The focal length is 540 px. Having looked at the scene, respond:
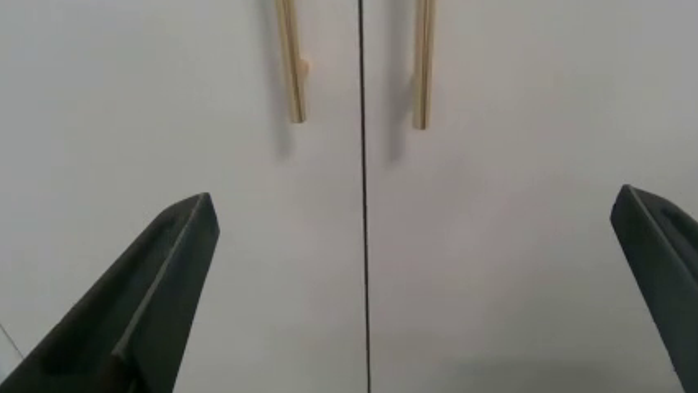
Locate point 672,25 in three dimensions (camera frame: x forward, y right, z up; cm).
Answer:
(29.4, 18.2, 9.6)

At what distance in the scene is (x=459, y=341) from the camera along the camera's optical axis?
1.623 feet

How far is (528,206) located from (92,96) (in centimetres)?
31.3

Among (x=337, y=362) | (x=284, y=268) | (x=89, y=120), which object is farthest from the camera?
(x=337, y=362)

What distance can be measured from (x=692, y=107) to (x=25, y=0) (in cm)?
41.1

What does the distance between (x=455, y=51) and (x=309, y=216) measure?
16.9cm

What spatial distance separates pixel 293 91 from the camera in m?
0.326

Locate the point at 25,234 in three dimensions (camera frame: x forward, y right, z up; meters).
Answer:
(0.465, -0.277, -0.033)

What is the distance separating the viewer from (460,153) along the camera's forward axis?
0.364m

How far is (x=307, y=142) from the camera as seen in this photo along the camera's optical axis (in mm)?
374

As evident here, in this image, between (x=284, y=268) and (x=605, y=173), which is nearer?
(x=605, y=173)

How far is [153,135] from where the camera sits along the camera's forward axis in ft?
1.263

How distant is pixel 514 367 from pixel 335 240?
236 millimetres

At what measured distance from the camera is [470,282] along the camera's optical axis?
0.442 meters

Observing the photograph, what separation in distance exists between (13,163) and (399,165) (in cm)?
29.3

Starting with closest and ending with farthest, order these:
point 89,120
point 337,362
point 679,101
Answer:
1. point 679,101
2. point 89,120
3. point 337,362

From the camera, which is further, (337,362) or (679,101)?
(337,362)

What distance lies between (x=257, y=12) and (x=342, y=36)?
0.051 meters

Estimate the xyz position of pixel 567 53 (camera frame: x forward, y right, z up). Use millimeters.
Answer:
(311, 128, 84)

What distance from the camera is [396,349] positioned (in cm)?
51.5

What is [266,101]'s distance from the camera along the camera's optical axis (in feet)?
1.171

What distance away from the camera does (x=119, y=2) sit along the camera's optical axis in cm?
32.6

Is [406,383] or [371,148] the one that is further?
[406,383]
